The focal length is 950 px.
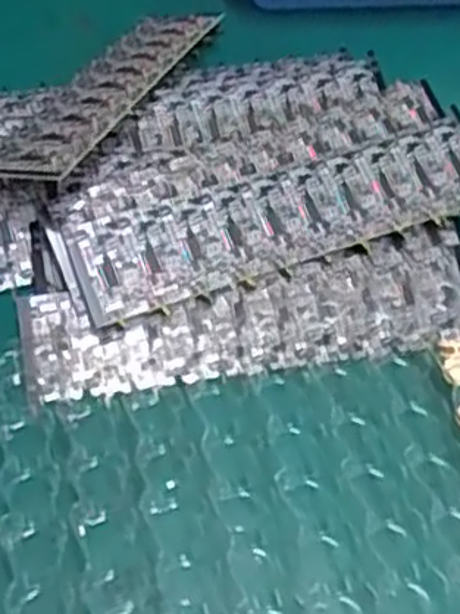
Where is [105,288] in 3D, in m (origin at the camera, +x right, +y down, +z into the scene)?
(-0.043, -0.007, 0.328)

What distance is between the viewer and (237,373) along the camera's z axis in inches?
13.31

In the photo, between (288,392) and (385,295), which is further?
(385,295)

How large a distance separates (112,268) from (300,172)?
3.23 inches

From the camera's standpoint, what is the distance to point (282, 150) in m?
0.361

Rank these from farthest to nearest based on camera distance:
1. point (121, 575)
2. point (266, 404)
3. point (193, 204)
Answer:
1. point (193, 204)
2. point (266, 404)
3. point (121, 575)

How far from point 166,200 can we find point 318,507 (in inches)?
4.80

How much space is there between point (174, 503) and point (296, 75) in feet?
0.637

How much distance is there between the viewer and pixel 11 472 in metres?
0.292

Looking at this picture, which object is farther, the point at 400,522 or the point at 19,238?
the point at 19,238

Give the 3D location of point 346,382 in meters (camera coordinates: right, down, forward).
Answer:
(0.038, 0.024, 0.316)

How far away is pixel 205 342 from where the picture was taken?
33.6 cm

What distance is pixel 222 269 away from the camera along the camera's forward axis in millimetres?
339

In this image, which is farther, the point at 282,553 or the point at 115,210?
the point at 115,210

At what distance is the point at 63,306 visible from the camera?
0.333 m

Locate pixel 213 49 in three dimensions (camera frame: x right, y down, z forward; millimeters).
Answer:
(-7, -118, 429)

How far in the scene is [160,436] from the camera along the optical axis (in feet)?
0.996

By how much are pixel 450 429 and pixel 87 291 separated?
0.421ft

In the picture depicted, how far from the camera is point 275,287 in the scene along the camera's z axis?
34.3cm

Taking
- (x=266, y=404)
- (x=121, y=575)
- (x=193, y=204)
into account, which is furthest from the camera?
(x=193, y=204)

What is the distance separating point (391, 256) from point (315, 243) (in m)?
0.030

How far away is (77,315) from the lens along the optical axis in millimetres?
333

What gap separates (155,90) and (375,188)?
9.6cm
